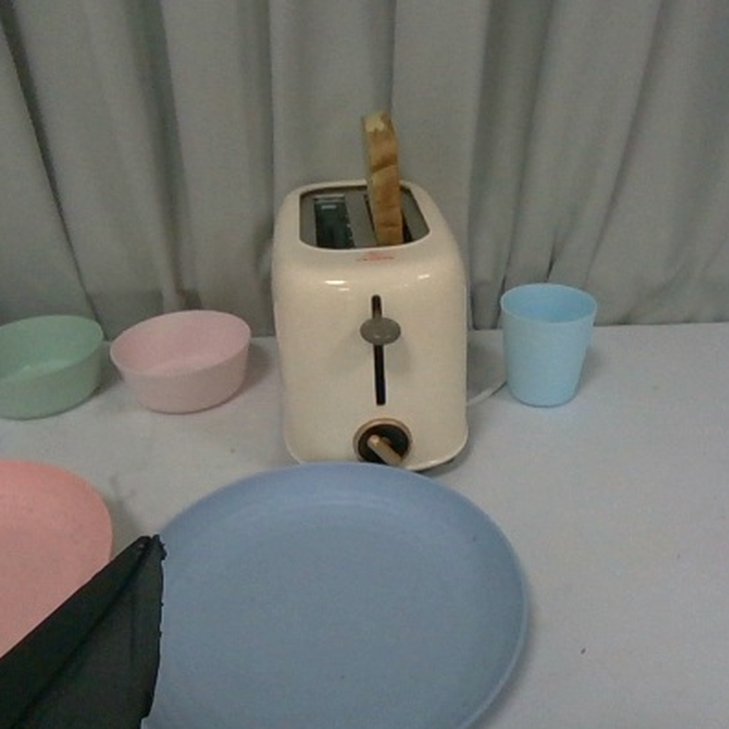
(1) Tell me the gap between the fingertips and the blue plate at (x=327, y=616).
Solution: 343 millimetres
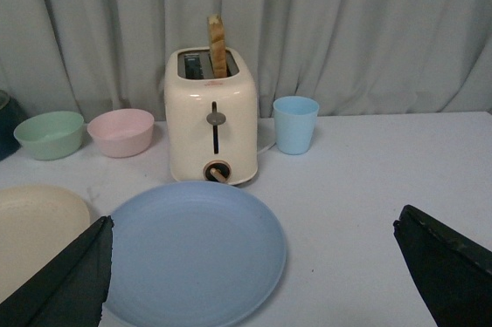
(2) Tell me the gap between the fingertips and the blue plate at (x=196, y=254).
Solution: 341 millimetres
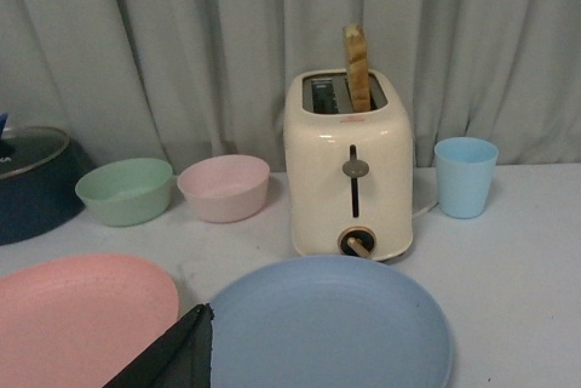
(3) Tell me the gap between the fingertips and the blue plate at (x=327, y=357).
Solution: 342 millimetres
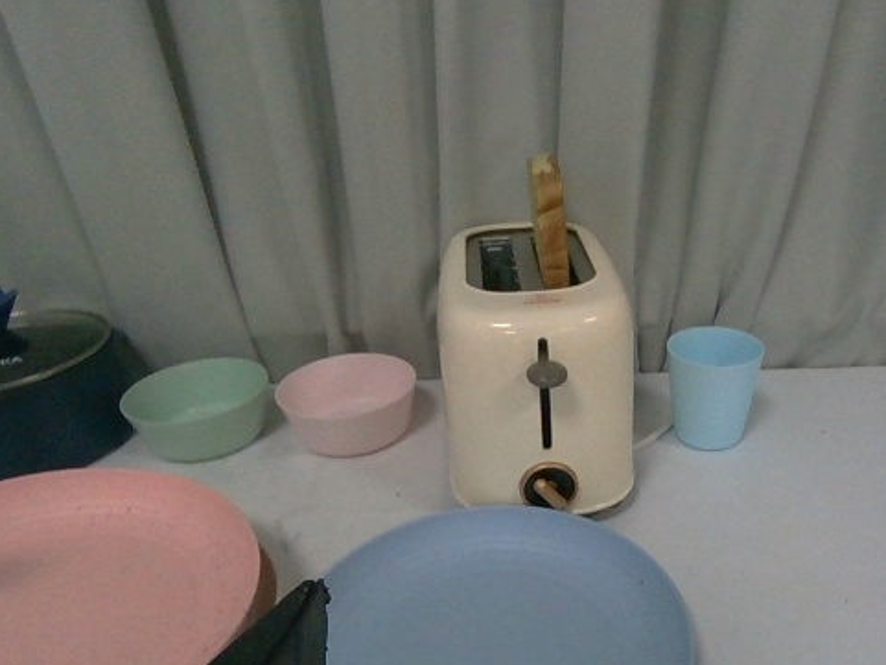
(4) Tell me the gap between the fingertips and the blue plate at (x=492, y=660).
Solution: 341 millimetres
